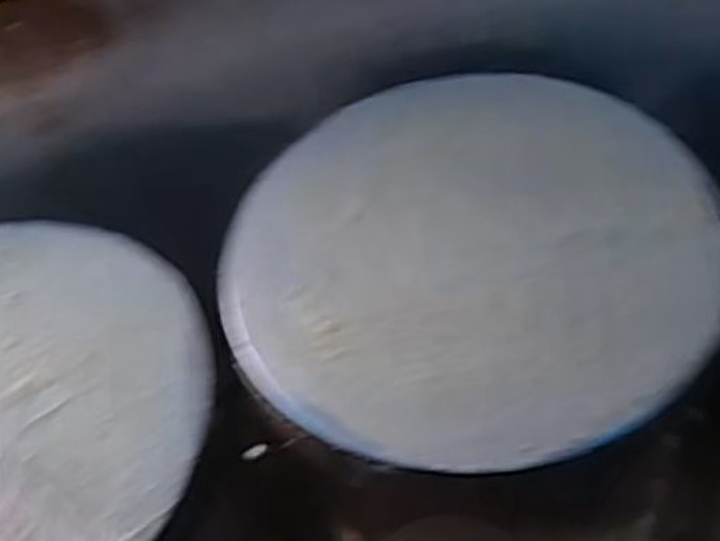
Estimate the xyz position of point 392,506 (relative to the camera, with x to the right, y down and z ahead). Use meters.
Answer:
(0.035, 0.255, 0.945)

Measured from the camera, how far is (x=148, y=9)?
0.795 m

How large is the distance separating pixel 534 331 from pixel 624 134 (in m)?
0.197

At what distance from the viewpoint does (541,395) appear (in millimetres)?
570

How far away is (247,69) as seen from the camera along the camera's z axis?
0.944m

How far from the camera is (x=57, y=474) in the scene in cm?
57.8

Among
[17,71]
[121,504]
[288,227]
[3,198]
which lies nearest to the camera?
[121,504]

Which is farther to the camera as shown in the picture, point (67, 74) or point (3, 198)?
point (3, 198)

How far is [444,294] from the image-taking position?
0.637m

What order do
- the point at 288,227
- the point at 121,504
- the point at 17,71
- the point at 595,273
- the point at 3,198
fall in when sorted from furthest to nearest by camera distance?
the point at 3,198
the point at 17,71
the point at 288,227
the point at 595,273
the point at 121,504

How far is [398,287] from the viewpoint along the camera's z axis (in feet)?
2.128

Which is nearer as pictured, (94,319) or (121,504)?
(121,504)

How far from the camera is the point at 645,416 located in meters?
0.555

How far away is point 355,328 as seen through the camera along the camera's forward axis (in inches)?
25.07

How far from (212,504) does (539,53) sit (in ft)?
1.959

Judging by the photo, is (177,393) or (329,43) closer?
(177,393)

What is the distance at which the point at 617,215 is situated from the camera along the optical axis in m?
0.647

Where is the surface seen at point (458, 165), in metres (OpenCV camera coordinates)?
(0.079, -0.084, 0.693)

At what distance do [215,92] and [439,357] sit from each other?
49.3cm

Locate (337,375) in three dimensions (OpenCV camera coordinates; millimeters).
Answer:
(-15, 74, 614)

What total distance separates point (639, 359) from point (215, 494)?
0.306 meters

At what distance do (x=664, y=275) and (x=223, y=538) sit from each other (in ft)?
1.209

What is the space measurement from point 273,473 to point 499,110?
1.516 ft
